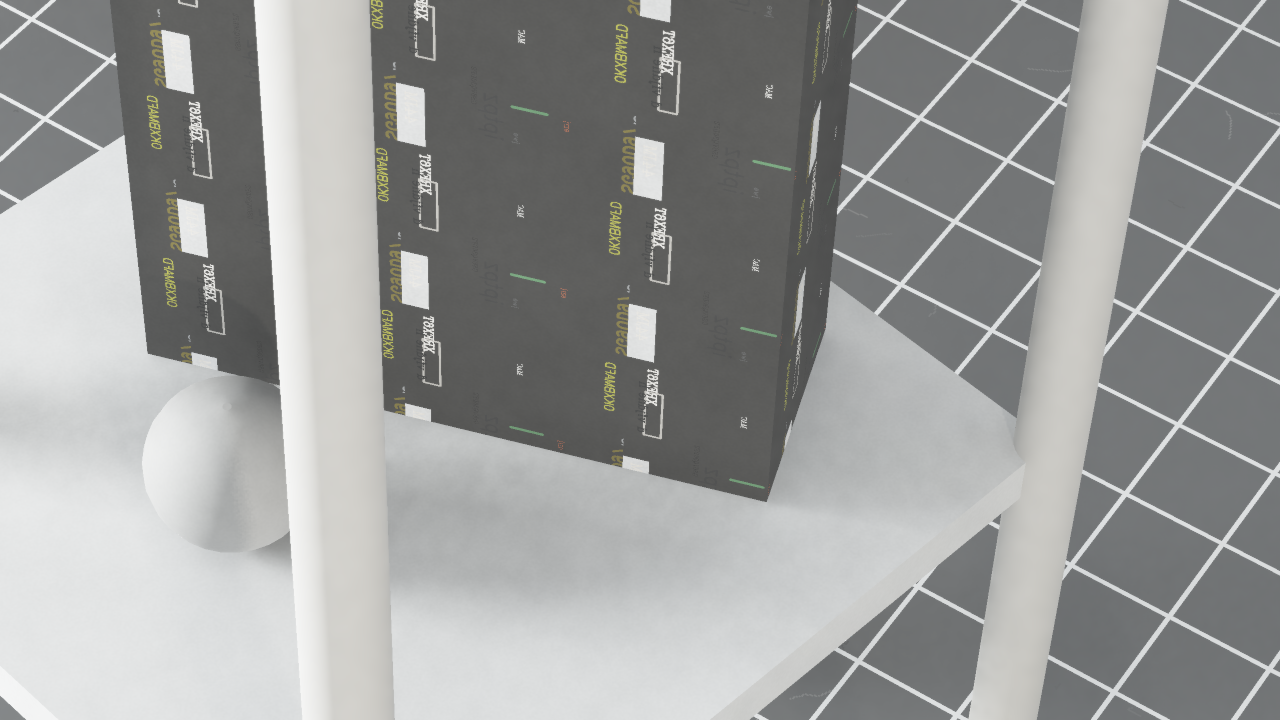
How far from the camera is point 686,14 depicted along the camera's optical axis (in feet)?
2.718

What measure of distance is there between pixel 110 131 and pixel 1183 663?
1.530ft

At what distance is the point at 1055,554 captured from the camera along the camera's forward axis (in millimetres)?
983

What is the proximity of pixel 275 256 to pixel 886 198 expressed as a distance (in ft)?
2.729

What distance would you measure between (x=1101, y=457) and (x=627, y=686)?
0.514 metres

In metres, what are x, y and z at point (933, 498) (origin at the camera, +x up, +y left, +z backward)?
(-0.034, -0.073, -0.948)

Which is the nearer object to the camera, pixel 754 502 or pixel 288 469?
pixel 288 469

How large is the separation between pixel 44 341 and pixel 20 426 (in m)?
0.028

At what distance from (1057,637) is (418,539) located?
452 mm

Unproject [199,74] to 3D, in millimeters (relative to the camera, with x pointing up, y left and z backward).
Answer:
(66, 102, -887)

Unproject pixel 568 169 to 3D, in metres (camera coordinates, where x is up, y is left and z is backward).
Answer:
(0.044, 0.016, -0.876)

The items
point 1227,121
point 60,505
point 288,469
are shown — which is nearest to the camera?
point 288,469

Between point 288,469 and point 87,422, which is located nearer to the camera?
point 288,469

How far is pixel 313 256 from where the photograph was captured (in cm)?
65.0

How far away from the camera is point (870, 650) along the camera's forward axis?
1.331m

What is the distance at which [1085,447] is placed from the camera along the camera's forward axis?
0.956 metres

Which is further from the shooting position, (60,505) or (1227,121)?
(1227,121)

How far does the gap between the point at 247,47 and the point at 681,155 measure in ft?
0.340

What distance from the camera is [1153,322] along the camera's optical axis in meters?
1.435

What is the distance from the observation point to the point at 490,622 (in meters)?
0.920

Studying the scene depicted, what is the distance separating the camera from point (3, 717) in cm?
130.2

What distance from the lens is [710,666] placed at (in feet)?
2.995

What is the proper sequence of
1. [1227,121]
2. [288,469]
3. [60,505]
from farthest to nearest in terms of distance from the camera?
1. [1227,121]
2. [60,505]
3. [288,469]
